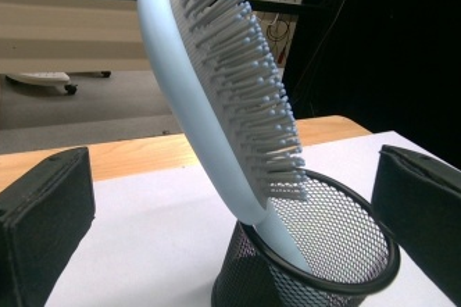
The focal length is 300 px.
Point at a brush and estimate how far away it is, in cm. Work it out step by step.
Location: (211, 60)
Endpoints: (190, 142), (286, 99)
Apparent span = sqrt((286 - 190)^2 + (142 - 99)^2) = 105 px
True span: about 4.1 cm
Depth = focal length * true span / apparent span = 300 * 4.1 / 105 = 11.7 cm
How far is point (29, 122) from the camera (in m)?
1.436
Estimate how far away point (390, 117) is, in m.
1.267
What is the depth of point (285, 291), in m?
0.150
